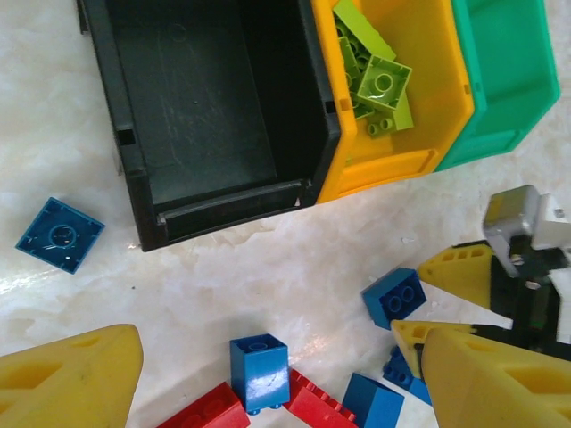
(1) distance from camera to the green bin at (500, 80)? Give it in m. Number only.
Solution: 0.34
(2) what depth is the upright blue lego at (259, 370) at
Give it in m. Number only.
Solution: 0.23
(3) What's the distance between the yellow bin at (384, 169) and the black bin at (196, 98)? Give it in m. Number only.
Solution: 0.15
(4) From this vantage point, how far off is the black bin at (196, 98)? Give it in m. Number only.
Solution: 0.25
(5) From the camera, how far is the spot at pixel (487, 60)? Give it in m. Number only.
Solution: 0.34
